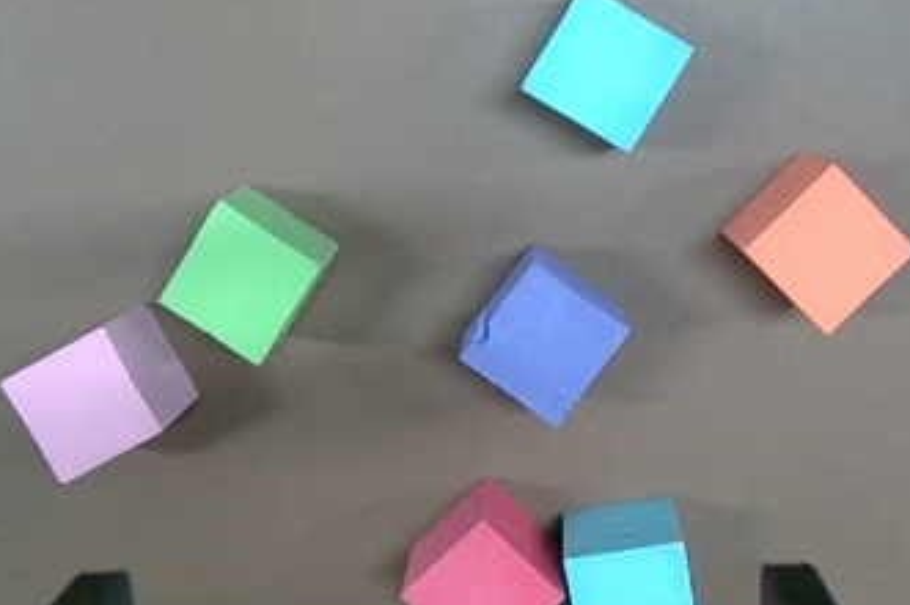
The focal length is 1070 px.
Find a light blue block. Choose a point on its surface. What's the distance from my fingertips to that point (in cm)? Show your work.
Where the fingertips would meet: pixel (450, 581), depth ≈ 16.4 cm
Light blue block: pixel (608, 67), depth ≈ 49.9 cm
Ahead = object depth − fingertip depth = 49.9 − 16.4 = 33.5 cm
Right of the fingertips ≈ 5.2 cm
Down from the fingertips ≈ -11.9 cm
Distance = √(ahead² + right² + down²) = √(33.5² + 5.2² + (-11.9)²) = 35.9 cm
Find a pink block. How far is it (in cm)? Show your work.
Pixel: (108, 394)
Edges: (73, 341), (132, 447)
Apparent size = √((132 − 73)² + (447 − 341)²) = 121 px
Real size ≈ 5.9 cm
Distance = focal length × real size / apparent size = 1070 × 5.9 / 121 = 52.2 cm
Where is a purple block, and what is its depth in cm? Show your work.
Pixel: (548, 328)
Edges: (503, 392), (585, 281)
Apparent size = √((585 − 503)² + (392 − 281)²) = 138 px
Real size ≈ 6.7 cm
Distance = focal length × real size / apparent size = 1070 × 6.7 / 138 = 51.9 cm
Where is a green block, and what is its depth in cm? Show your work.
Pixel: (254, 265)
Edges: (196, 239), (300, 306)
Apparent size = √((300 − 196)² + (306 − 239)²) = 124 px
Real size ≈ 6.0 cm
Distance = focal length × real size / apparent size = 1070 × 6.0 / 124 = 51.8 cm
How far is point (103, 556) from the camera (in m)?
0.598
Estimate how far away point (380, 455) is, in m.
0.588
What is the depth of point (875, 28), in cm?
55.4
